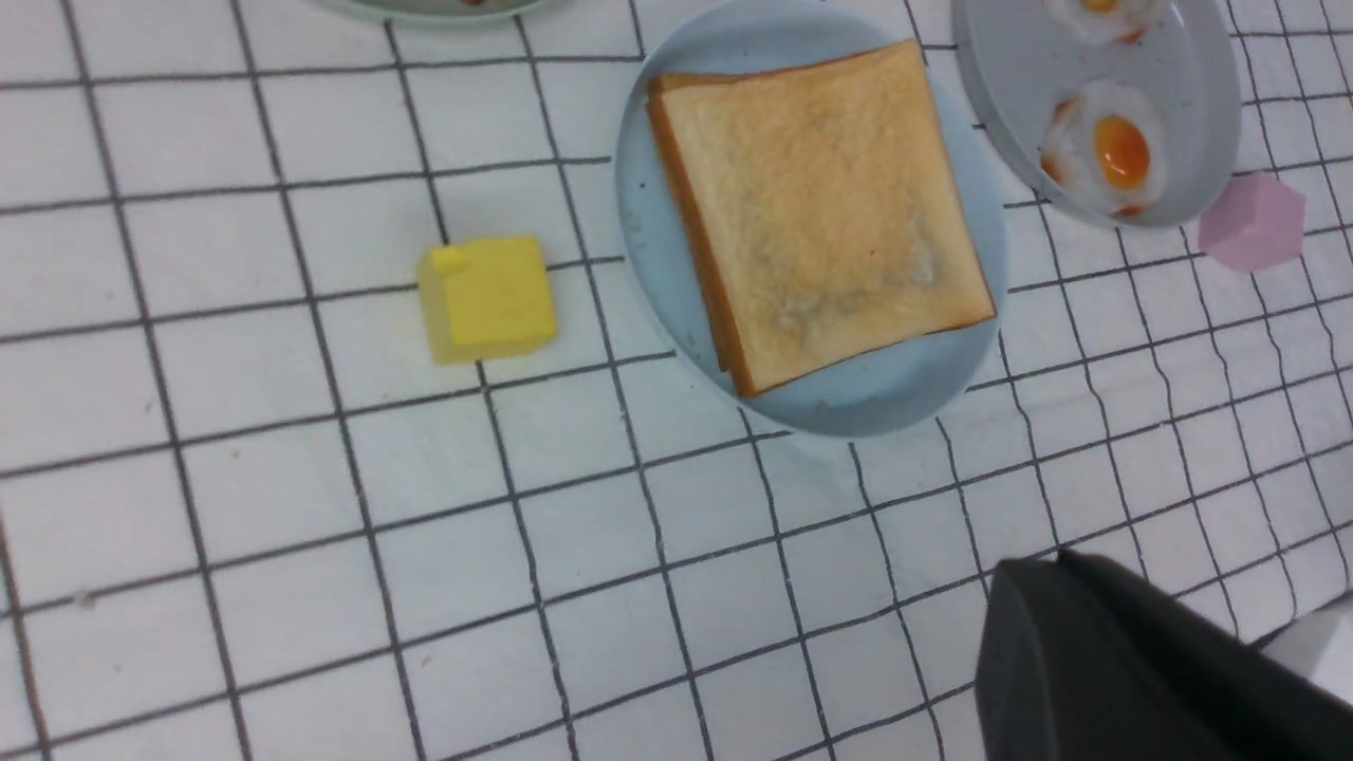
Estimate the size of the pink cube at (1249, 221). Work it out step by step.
Actual span ≈ 4.8 cm
Edge pixels: (1217, 201), (1300, 253)
Span in pixels = sqrt((1300 - 1217)^2 + (253 - 201)^2) = 98 px
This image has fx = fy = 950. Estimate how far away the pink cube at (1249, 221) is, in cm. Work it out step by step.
Distance = focal length * actual span / span in pixels = 950 * 4.8 / 98 = 46.5 cm
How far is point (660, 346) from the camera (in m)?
0.361
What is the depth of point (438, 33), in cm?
34.2
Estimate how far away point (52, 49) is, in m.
0.288
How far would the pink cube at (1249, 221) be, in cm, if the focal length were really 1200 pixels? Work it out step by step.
Distance = focal length * actual span / span in pixels = 1200 * 4.8 / 98 = 58.8 cm
